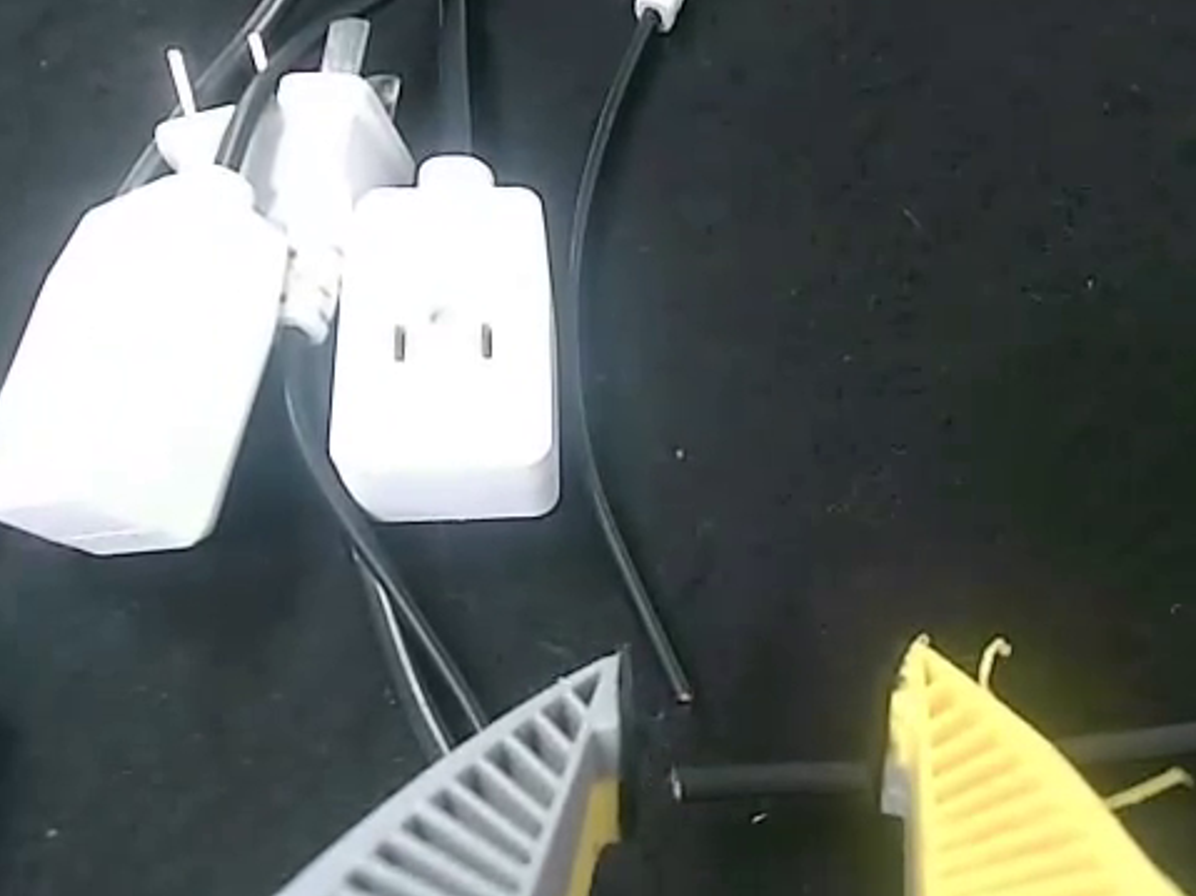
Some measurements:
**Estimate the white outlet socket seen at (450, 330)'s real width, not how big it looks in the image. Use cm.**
3.1 centimeters

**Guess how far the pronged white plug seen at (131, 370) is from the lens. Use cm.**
Around 15.3 centimeters.

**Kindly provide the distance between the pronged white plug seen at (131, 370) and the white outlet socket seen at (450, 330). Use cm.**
Just about 4.2 centimeters.

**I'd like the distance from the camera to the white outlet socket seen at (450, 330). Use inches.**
6.5 inches, roughly.

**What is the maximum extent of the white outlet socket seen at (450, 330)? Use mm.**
Roughly 58 millimeters at its longest.

